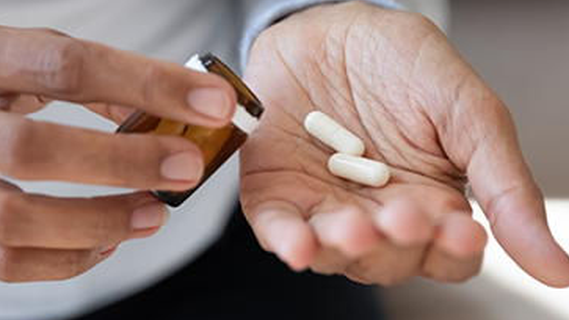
Q1. How much more distant than point (525, 236) is the white capsule at (359, 170)?
A1. The white capsule at (359, 170) is farther by 3.8 cm.

Q2. What's the camera depth reading for the pill at (333, 134)?
A2. I'd estimate 30.3 cm.

Q3. the depth at the amber glass pill bottle at (202, 135)?
A3. The depth is 26.8 cm.

Q4. What distance is point (270, 44) from the camera at?
A4. About 33.2 cm.

Q5. So how far away from us is point (427, 60) in this picture?
A5. Its depth is about 29.5 cm.

